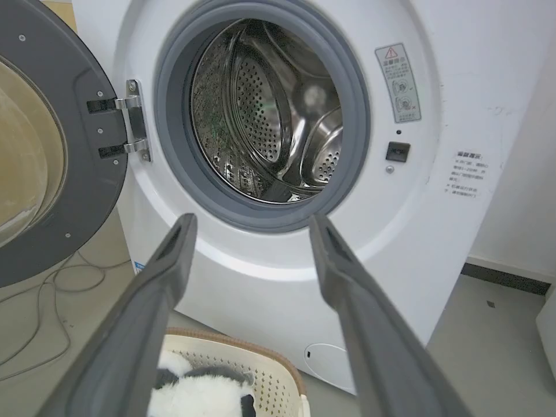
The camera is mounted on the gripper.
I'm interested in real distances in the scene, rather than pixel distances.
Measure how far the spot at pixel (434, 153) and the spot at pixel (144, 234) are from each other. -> about 21.0 inches
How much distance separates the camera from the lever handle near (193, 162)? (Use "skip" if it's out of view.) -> skip
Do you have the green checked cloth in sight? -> no
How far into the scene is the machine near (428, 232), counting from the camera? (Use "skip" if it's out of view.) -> about 13.7 inches
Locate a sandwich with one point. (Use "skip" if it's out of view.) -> skip
